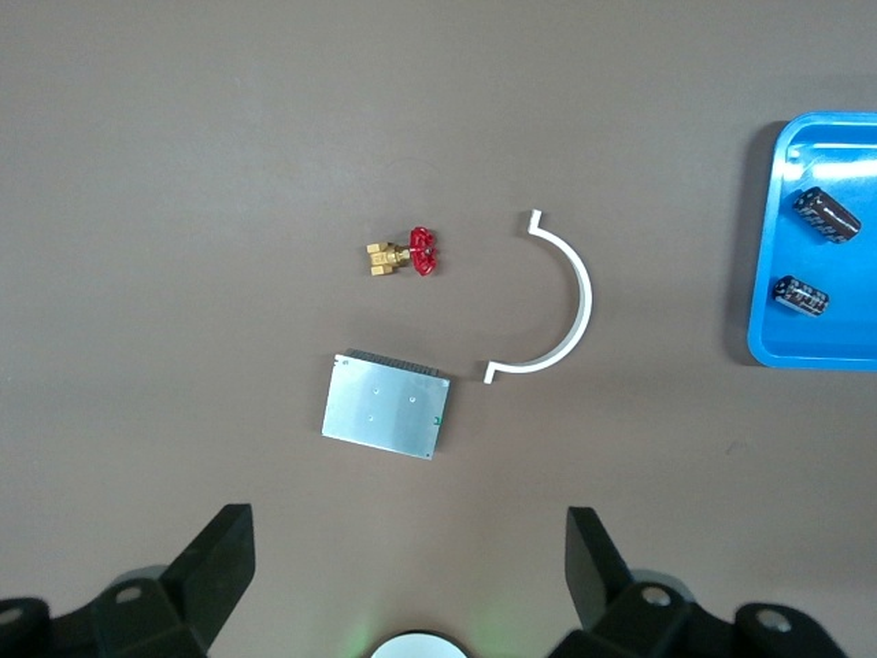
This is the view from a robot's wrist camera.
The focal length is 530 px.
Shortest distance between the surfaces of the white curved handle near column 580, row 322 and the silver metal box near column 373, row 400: 4 cm
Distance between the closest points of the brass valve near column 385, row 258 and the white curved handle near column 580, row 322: 12 cm
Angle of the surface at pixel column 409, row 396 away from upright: 89°
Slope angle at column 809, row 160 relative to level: 1°
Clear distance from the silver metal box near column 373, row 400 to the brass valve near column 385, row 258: 9 cm
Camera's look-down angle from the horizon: 79°
